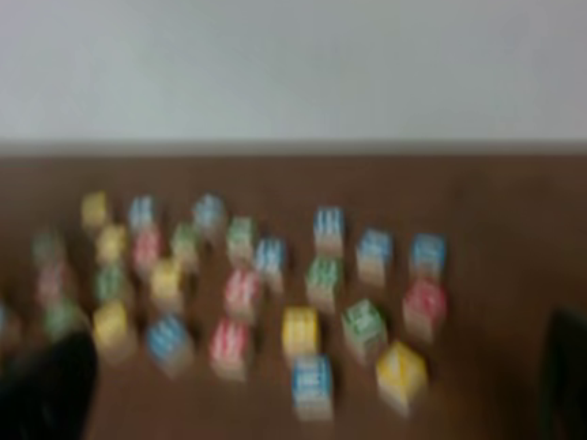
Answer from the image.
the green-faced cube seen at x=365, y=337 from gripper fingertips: 307mm.
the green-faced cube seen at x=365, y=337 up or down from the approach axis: Down.
